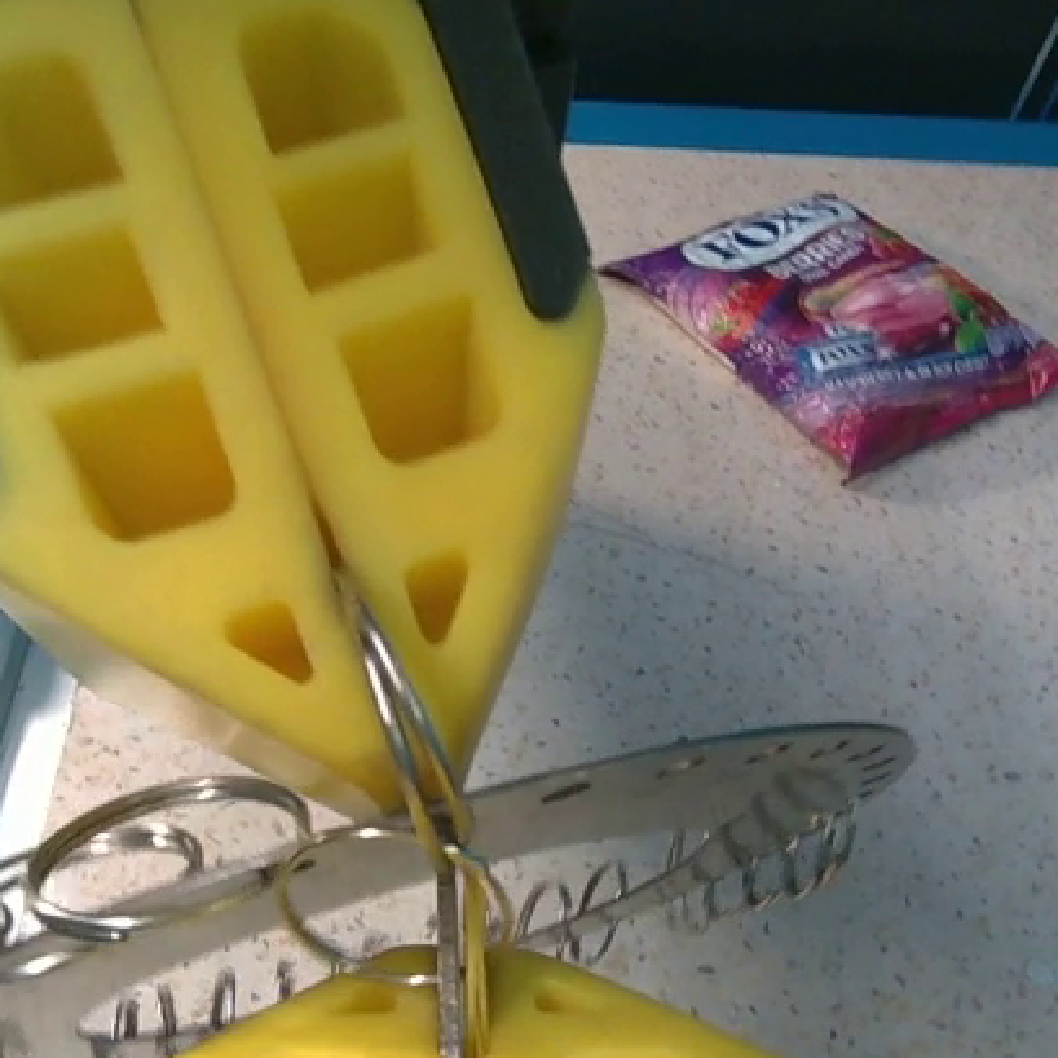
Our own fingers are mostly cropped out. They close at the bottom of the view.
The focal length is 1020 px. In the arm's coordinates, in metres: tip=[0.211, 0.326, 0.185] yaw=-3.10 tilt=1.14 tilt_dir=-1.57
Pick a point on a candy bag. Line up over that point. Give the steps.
Candy bag: at (852, 329)
Where the gripper would land: (471, 1007)
Gap right in the picture ≈ 0.170 m
Gap up in the picture ≈ 0.320 m
Picture right, in the arm's axes = (cos(yaw), sin(yaw)) = (cos(-3.10), sin(-3.10)) = (-0.999, -0.042)
Picture up, in the arm's axes = (-sin(yaw), cos(yaw)) = (0.042, -0.999)
Move = gap right × picture right + gap up × picture up = 0.170 × (-0.999, -0.042) + 0.320 × (0.042, -0.999) = (-0.156, -0.327) m
New position = tip + move = (0.211, 0.326) + (-0.156, -0.327) = (0.055, -0.001) m
Distance to move = √((-0.156)² + (-0.327)²) = 0.362 m
Lined up to begin with (within 0.02 m)? 0.362 ≥ 0.02, so no
